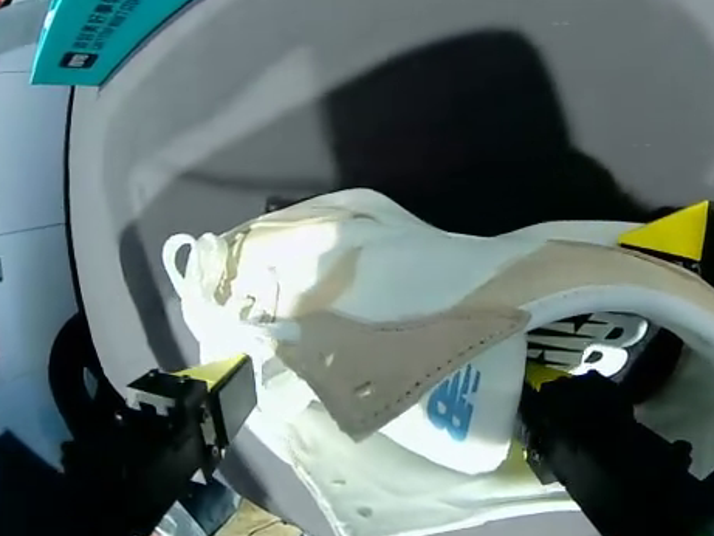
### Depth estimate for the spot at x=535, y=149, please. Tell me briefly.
127 millimetres, roughly.

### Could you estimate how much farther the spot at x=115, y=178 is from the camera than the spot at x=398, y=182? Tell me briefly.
Estimated 178 millimetres.

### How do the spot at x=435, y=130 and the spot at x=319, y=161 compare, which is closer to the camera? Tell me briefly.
Going with the spot at x=435, y=130.

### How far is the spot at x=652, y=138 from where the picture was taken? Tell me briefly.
96 millimetres or so.

